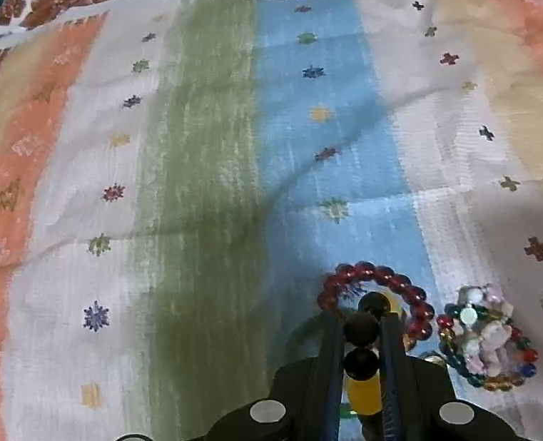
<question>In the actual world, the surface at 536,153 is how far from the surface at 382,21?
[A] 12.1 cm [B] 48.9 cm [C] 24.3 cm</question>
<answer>C</answer>
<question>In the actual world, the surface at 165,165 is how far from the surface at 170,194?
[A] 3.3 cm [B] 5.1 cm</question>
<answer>A</answer>
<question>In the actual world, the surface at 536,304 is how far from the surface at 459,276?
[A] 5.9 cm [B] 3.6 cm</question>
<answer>A</answer>
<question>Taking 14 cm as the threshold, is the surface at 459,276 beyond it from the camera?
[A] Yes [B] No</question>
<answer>A</answer>
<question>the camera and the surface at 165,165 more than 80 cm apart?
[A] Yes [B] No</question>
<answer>B</answer>
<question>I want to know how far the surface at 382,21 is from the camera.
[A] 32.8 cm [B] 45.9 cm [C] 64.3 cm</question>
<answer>B</answer>
